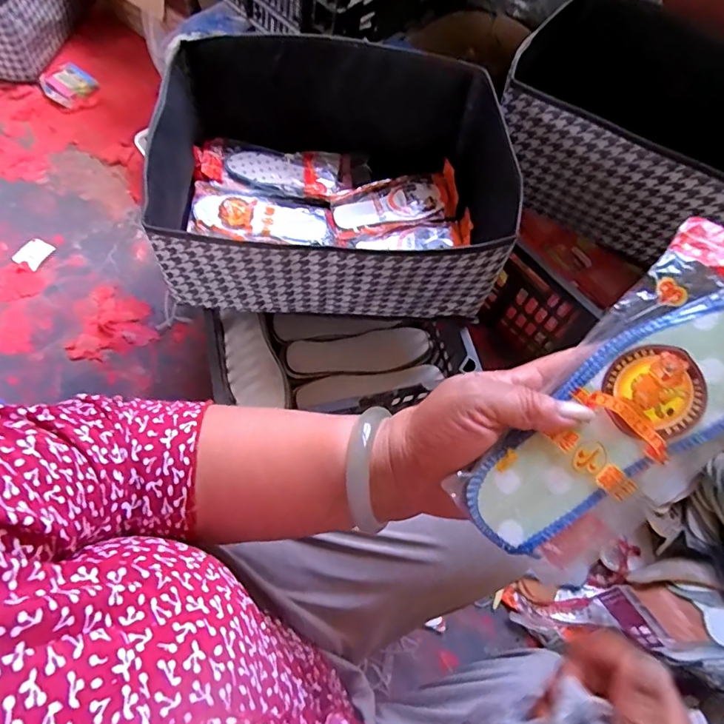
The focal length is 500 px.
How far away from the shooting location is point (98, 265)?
3.297ft

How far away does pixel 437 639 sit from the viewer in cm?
75.5

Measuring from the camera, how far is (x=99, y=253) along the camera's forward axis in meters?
1.02

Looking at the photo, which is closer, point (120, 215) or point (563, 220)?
point (563, 220)

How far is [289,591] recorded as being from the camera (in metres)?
0.39

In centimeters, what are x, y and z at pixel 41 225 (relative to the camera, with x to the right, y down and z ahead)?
(-69.1, -29.4, 107.1)

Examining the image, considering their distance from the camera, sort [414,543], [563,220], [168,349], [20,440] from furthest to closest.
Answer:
1. [168,349]
2. [563,220]
3. [414,543]
4. [20,440]

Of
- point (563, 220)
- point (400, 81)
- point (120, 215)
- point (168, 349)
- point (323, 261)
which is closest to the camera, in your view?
point (323, 261)

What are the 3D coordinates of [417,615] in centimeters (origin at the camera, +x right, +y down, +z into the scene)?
(4.7, 21.3, 41.8)

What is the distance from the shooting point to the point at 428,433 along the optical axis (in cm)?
26.5

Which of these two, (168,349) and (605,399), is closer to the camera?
(605,399)

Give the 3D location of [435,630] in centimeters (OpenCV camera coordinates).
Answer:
(11.3, 41.1, 76.3)

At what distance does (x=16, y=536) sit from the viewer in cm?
21.0

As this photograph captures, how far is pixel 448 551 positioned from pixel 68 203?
43.34 inches

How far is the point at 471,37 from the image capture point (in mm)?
1025

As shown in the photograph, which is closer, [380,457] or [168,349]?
[380,457]

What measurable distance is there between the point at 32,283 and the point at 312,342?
2.037 feet

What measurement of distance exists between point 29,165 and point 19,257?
10.53 inches

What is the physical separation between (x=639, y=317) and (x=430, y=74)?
1.826 ft

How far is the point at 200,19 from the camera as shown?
1.01 meters

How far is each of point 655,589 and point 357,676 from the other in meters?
0.57

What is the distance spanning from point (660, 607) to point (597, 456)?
636 millimetres

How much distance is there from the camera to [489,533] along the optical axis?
0.26m
